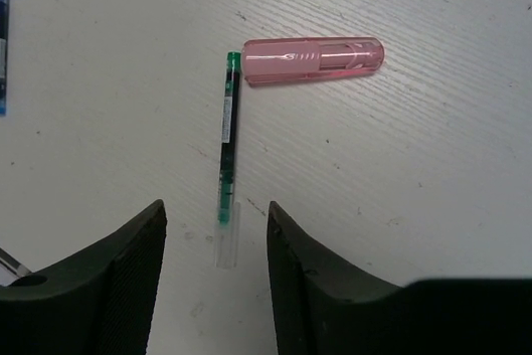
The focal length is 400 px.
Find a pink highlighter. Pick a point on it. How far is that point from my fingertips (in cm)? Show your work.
Where the fingertips would meet: pixel (215, 209), depth: about 14.9 cm
Pink highlighter: pixel (313, 59), depth: about 23.8 cm
Ahead = object depth - fingertip depth = 23.8 - 14.9 = 8.9 cm
Right of the fingertips: about 5.5 cm
Down from the fingertips: about -8.1 cm
Total distance = sqrt(ahead^2 + right^2 + down^2) = sqrt(8.9^2 + 5.5^2 + (-8.1)^2) = 13.2 cm
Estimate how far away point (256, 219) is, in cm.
26.4
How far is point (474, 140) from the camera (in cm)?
22.8
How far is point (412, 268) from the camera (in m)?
0.24
